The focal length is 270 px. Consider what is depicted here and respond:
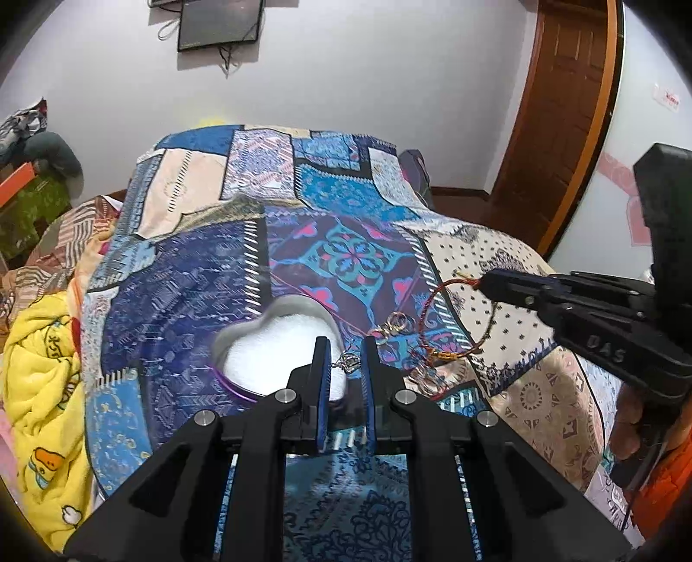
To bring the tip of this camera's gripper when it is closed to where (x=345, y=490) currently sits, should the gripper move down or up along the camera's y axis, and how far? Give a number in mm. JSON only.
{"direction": "down", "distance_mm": 101}

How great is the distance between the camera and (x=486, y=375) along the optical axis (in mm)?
228

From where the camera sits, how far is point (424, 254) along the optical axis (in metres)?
0.33

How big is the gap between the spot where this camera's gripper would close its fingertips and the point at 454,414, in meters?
0.07

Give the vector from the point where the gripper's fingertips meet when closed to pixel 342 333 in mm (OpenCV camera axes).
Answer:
(-4, 16, 111)

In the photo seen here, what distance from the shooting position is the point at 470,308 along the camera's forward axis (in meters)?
0.30

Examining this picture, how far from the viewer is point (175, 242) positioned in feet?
0.91

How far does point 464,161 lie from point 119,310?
2.20 m

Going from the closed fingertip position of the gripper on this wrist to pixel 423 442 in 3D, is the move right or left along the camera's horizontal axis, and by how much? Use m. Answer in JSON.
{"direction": "right", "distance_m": 0.020}

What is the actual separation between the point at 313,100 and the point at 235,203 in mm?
1146

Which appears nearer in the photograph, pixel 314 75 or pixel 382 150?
pixel 382 150

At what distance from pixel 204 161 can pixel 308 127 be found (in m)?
0.96

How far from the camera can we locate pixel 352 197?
0.62 m

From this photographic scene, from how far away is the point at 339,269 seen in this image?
28.4 centimetres

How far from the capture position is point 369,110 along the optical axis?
1.33m

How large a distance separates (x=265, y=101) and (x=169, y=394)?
1420 mm

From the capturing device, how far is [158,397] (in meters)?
0.16

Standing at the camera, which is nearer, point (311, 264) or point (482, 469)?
point (482, 469)

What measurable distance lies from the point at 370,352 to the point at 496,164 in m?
2.38

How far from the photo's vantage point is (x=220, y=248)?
0.869 feet

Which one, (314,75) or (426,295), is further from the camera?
(314,75)

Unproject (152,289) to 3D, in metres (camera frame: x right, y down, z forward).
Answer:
(-0.206, 0.011, 0.226)

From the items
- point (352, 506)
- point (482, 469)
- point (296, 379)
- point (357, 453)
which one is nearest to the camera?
point (482, 469)

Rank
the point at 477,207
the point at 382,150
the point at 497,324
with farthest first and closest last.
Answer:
the point at 477,207
the point at 382,150
the point at 497,324

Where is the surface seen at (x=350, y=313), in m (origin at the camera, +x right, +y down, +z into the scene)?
(0.003, 0.034, 0.259)

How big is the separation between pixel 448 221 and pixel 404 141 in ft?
4.45

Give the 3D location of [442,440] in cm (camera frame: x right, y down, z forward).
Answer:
(2.5, 4.3, 5.8)
